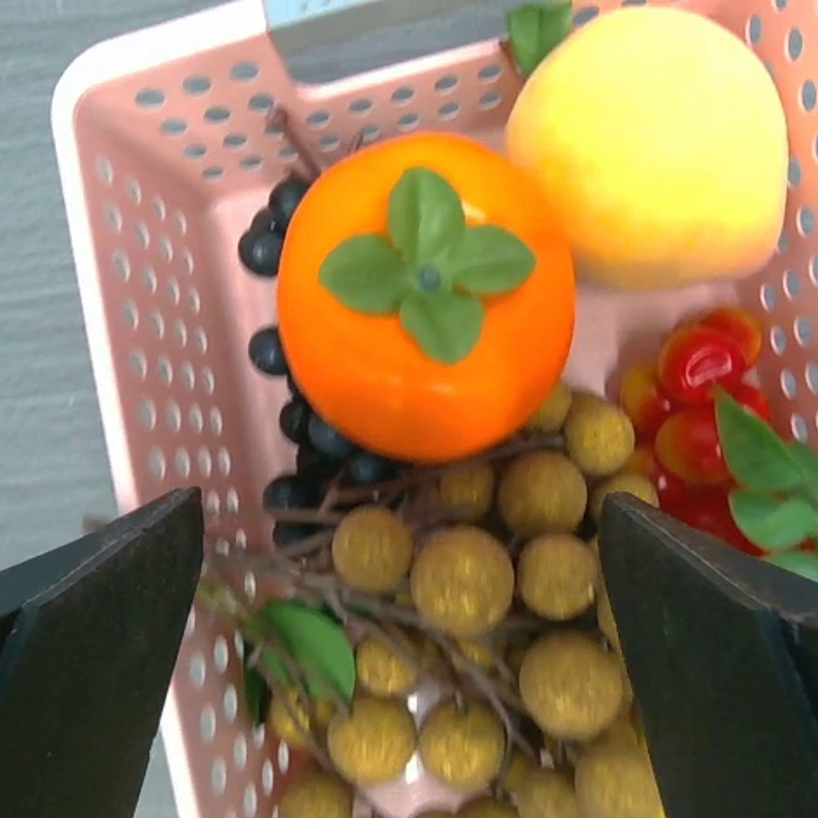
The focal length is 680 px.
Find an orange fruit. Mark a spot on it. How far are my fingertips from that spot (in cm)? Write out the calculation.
Where the fingertips would meet: pixel (397, 506), depth ~ 14.9 cm
Orange fruit: pixel (426, 372), depth ~ 16.0 cm
Ahead = object depth - fingertip depth = 16.0 - 14.9 = 1.1 cm
Right of the fingertips ~ 0.7 cm
Down from the fingertips ~ -3.0 cm
Straight-line distance = sqrt(ahead**2 + right**2 + down**2) = sqrt(1.1**2 + 0.7**2 + (-3.0)**2) = 3.3 cm
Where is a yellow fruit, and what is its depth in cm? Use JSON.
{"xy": [650, 122], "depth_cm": 17.4}
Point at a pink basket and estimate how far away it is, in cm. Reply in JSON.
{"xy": [171, 160], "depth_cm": 23.0}
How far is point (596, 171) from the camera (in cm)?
17.9
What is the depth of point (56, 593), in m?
0.089
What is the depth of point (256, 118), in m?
0.221
